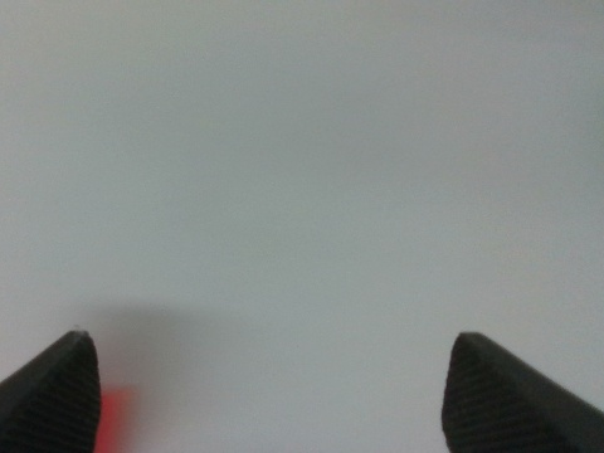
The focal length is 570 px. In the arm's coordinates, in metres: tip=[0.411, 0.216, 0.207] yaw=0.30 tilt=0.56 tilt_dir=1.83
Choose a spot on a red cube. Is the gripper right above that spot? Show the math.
Red cube: pixel (113, 413)
Going straight down, the gripper lands at: (241, 363)
Gap right in the picture ~ -0.070 m
Gap up in the picture ~ -0.027 m
Picture right, in the arm's axes = (cos(yaw), sin(yaw)) = (cos(0.30), sin(0.30)) = (0.955, 0.296)
Picture up, in the arm's axes = (-sin(yaw), cos(yaw)) = (-0.296, 0.955)
Move = gap right * picture right + gap up * picture up = -0.070 * (0.955, 0.296) + (-0.027) * (-0.296, 0.955) = (-0.059, -0.047) m
Goal = tip + move = (0.411, 0.216) + (-0.059, -0.047) = (0.352, 0.169) m
Length of the move = sqrt((-0.059)**2 + (-0.047)**2) = 0.075 m
Lined up (within 0.02 m)? 0.075 >= 0.02, so no
